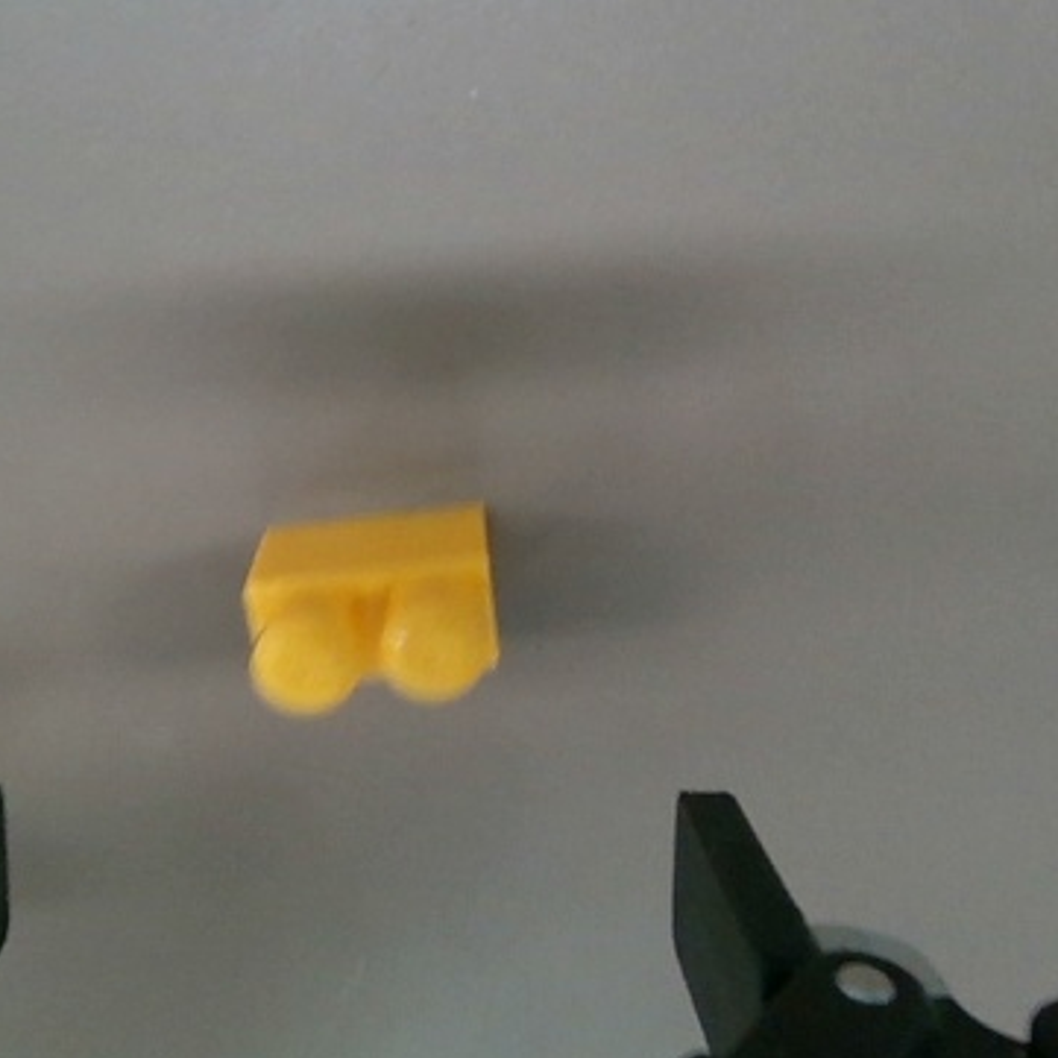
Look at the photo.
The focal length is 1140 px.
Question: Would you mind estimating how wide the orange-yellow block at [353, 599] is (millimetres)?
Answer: Somewhere near 62 mm.

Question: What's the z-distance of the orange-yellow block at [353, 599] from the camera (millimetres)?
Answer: The orange-yellow block at [353, 599] sits about 287 mm away.

